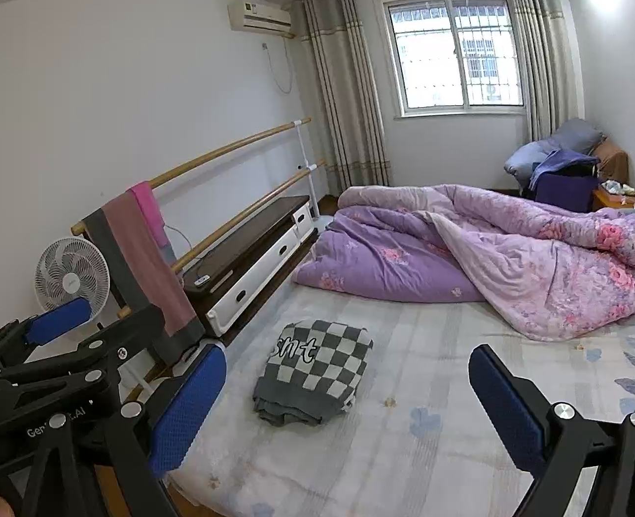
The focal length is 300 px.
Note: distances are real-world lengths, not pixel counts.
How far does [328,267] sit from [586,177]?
2.072 m

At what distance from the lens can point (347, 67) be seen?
282.2 cm

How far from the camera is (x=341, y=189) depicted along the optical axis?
142.25 inches

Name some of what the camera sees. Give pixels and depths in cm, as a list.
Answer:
- grey-and-white checked sweater (314, 376): 80.3 cm
- bed sheet (420, 464): 56.2 cm

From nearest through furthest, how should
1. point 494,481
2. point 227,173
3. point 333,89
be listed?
point 494,481
point 227,173
point 333,89

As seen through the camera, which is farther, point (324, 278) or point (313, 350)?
point (324, 278)

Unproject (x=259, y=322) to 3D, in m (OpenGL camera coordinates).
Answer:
(-0.231, -0.249, -1.171)

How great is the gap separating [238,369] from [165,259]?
85.4 centimetres

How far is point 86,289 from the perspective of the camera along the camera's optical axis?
1.079m

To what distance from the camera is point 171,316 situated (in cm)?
150.8

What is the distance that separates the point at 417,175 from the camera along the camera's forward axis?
127.20 inches

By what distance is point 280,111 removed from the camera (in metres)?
2.946

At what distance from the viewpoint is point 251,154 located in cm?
261.5

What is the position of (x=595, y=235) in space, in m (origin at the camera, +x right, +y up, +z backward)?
(1.012, 0.091, -0.761)

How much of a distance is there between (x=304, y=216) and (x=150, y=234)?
160.7cm

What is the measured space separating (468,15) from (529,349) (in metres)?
3.445

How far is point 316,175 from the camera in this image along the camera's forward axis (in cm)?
344.7

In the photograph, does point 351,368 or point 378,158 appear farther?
point 378,158
